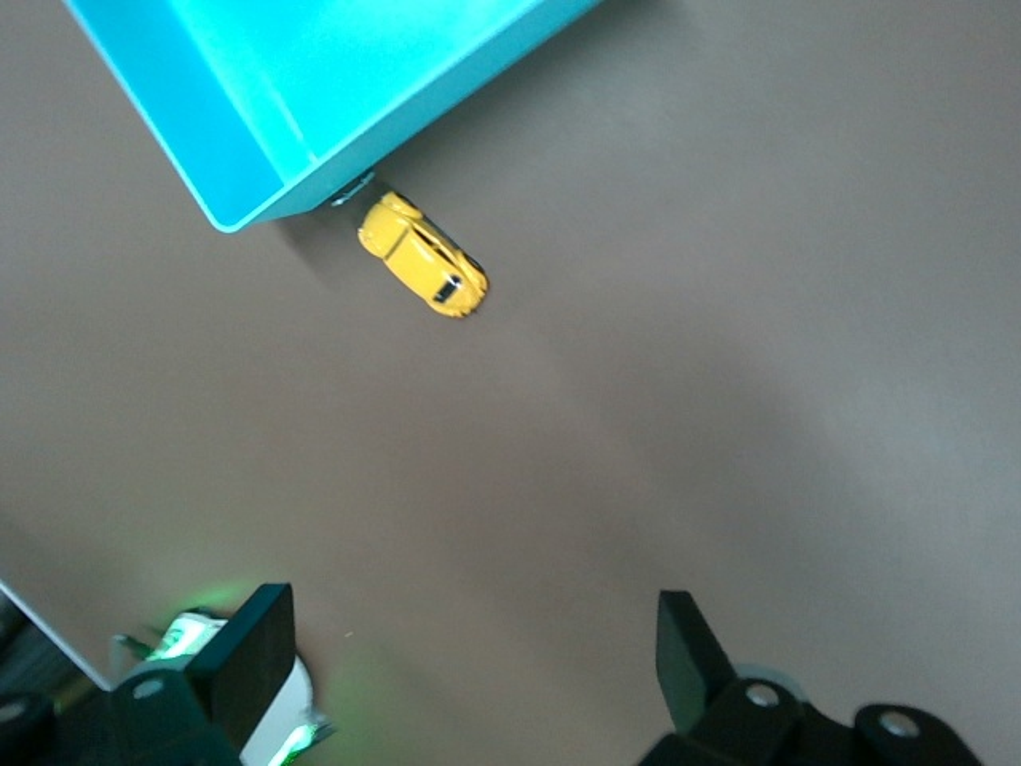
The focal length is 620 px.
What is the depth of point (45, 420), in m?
0.60
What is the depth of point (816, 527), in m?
0.49
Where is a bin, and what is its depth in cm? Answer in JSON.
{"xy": [319, 94], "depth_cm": 46.4}
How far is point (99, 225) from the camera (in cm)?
53.0
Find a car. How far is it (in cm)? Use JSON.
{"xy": [423, 275], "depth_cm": 45.2}
